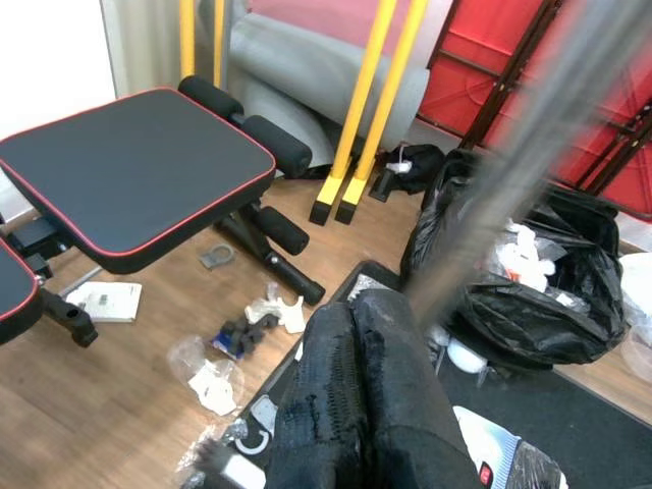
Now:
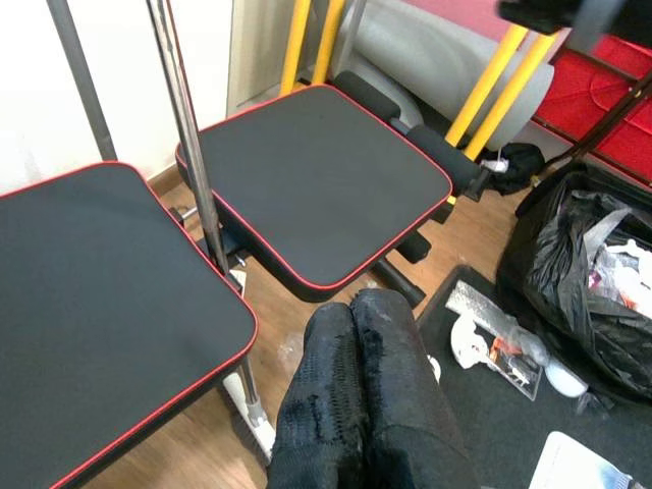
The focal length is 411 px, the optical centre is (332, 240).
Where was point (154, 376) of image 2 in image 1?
out of view
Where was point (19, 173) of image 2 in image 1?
out of view
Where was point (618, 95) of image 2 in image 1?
[488, 90]
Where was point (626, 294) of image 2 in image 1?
[509, 268]
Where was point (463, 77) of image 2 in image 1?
[344, 85]
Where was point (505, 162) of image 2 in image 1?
[409, 163]
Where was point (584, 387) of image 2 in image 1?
[483, 362]
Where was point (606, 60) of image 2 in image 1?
[474, 60]
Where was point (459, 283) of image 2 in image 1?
[360, 277]
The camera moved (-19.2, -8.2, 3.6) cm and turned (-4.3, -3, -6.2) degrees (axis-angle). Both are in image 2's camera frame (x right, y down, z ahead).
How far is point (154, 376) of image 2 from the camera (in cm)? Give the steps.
Same point in image 1: out of view, so can't triangulate
Depth by eye ≈ 34.6 cm
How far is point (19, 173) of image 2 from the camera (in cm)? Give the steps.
Same point in image 1: out of view, so can't triangulate
Depth by eye ≈ 67.9 cm
